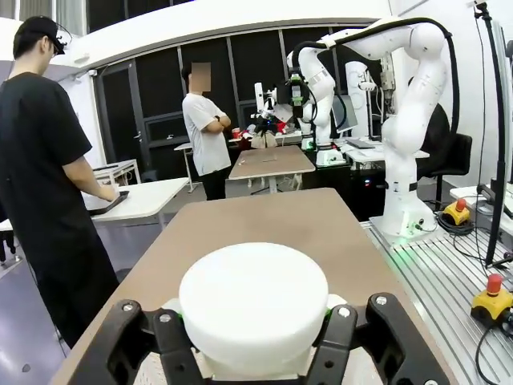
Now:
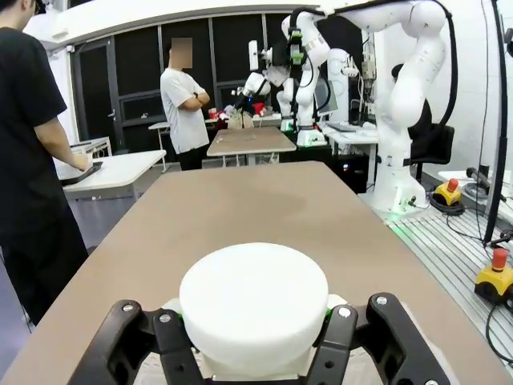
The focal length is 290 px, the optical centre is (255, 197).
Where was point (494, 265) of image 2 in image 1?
[488, 290]
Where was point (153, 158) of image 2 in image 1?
[177, 187]
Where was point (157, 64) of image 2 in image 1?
[179, 85]
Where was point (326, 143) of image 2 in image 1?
[345, 161]
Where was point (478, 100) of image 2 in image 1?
[494, 107]
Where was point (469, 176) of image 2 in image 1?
[479, 192]
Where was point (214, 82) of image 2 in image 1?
[236, 101]
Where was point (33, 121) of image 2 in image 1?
[61, 160]
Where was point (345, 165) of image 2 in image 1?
[367, 180]
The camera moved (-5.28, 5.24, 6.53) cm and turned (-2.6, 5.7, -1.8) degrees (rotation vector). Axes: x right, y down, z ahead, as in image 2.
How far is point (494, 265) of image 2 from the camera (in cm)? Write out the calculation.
In image 1: (488, 290)
Lens distortion: too large to triangulate
Estimated depth ≈ 45.4 cm
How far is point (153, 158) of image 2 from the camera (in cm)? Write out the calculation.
In image 1: (177, 187)
Lens distortion: too large to triangulate
Estimated depth ≈ 133.8 cm
